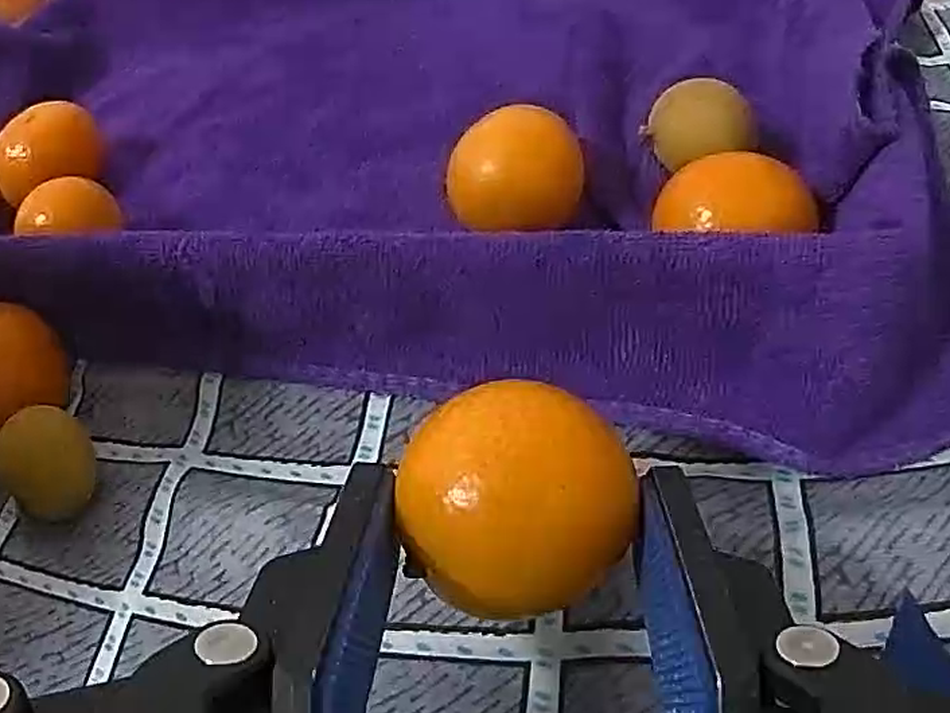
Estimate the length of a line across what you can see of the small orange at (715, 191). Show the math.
True span ≈ 3.2 cm
Edges: (661, 191), (810, 192)
Apparent span = √((810 − 661)² + (192 − 191)²) = 149 px
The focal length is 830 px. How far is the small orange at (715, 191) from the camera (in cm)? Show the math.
Depth = focal length × true span ÷ apparent span = 830 × 3.2 ÷ 149 = 17.8 cm
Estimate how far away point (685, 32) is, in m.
0.27
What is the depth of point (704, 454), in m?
0.15
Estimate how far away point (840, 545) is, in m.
0.13
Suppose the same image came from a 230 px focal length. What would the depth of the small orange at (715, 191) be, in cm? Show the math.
Depth = focal length × true span ÷ apparent span = 230 × 3.2 ÷ 149 = 4.9 cm
